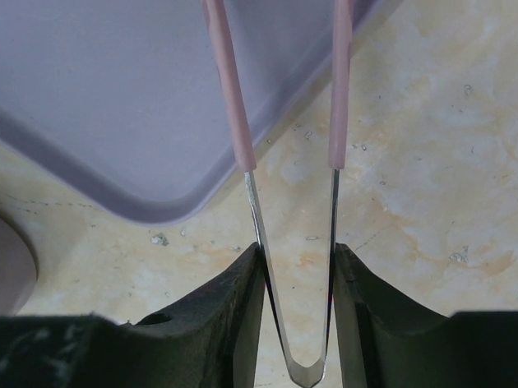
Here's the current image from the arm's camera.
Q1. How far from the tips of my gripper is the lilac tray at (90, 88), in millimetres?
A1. 119 mm, roughly.

